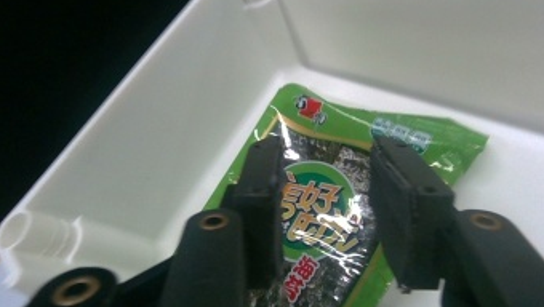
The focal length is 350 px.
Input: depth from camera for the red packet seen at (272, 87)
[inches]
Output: Not in view.
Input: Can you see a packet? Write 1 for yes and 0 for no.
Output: 1
